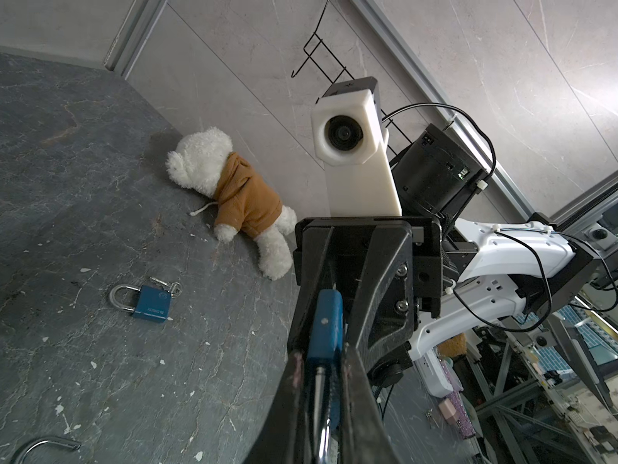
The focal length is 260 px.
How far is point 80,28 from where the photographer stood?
0.520 metres

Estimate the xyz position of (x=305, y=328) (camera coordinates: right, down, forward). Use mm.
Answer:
(-1, 40, 119)

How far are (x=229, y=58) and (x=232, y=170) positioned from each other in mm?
291

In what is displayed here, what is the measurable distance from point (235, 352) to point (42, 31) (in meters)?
0.620

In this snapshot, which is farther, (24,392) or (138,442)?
(138,442)

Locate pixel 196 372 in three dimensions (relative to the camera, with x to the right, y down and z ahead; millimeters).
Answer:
(-134, 157, 329)

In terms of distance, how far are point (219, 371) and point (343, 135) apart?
327 mm

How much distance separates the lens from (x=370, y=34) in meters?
0.538

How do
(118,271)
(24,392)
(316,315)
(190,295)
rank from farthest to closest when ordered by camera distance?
(190,295)
(118,271)
(24,392)
(316,315)

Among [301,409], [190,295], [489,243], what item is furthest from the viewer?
[190,295]

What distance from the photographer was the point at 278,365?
16.55 inches

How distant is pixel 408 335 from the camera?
0.157m

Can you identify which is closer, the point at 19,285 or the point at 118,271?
the point at 19,285

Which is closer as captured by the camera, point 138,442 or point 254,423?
point 138,442

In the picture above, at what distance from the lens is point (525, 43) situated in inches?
19.60

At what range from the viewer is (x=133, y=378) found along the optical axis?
282mm

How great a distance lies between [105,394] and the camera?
261 mm

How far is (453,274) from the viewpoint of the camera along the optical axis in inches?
10.81

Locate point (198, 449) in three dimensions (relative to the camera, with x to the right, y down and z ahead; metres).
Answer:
(-0.112, 0.208, 0.284)

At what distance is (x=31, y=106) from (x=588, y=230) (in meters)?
1.108

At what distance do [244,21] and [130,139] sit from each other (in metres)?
0.348

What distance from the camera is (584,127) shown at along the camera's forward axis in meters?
0.537

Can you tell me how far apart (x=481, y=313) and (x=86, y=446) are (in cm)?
47.8
